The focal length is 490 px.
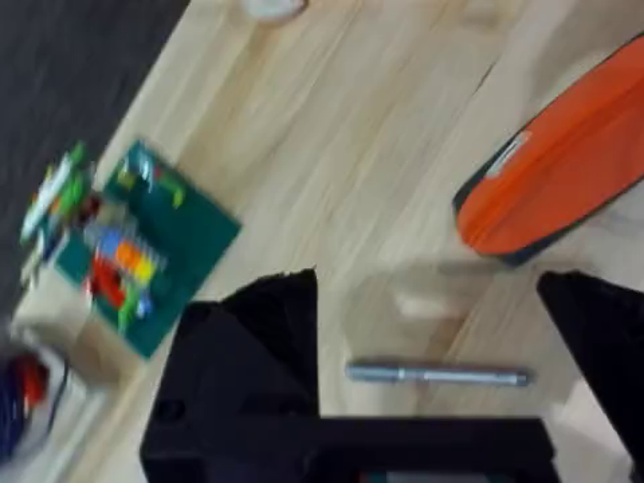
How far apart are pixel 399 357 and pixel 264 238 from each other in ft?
0.54

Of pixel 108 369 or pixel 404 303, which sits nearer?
pixel 404 303

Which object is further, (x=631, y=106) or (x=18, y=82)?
(x=18, y=82)

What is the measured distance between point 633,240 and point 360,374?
234 millimetres

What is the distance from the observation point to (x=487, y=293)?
15.49 inches

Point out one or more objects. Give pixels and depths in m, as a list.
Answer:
- bag [603,128]: 0.300 m
- grey pen [438,376]: 0.388 m

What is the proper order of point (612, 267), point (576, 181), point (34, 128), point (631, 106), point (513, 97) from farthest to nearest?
point (34, 128) > point (513, 97) > point (612, 267) > point (576, 181) > point (631, 106)

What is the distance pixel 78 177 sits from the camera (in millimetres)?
410

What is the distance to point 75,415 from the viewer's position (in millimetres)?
456

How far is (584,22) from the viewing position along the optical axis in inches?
15.77

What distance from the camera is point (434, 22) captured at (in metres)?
0.44

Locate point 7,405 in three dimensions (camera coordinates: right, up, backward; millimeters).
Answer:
(-290, -152, -446)

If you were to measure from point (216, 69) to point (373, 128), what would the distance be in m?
0.18

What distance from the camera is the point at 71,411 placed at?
1.474ft

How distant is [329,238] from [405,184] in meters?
0.08

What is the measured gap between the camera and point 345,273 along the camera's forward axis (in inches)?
16.95

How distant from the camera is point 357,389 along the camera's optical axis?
41.3 centimetres

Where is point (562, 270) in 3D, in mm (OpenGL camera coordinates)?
(186, -22, -378)
